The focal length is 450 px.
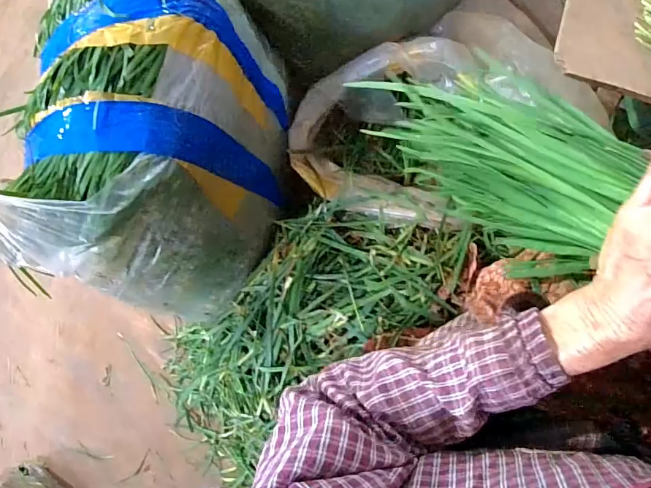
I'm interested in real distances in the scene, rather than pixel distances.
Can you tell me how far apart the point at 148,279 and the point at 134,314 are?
1.595ft

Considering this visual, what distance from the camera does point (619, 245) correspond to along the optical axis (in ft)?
0.72

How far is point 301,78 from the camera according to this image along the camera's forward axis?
32.36 inches

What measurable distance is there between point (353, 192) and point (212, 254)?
0.856 feet

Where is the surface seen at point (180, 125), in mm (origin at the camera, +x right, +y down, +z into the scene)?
(-182, -135, 518)

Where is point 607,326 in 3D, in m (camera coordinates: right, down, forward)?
(0.163, 0.055, 0.227)

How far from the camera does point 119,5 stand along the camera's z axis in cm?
48.7

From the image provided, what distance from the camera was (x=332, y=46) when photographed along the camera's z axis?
2.535 ft

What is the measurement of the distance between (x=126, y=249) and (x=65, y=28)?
1.102 feet

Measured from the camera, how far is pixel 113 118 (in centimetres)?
47.4

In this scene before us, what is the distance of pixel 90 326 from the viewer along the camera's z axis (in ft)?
3.53

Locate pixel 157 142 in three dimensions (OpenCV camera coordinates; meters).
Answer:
(-0.202, -0.108, 0.494)

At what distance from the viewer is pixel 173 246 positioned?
0.58 metres

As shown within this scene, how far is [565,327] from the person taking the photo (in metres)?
0.25

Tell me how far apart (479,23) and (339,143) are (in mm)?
354

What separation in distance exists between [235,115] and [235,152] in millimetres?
53

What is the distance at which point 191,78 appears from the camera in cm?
51.2

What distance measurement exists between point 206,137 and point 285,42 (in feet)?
1.01
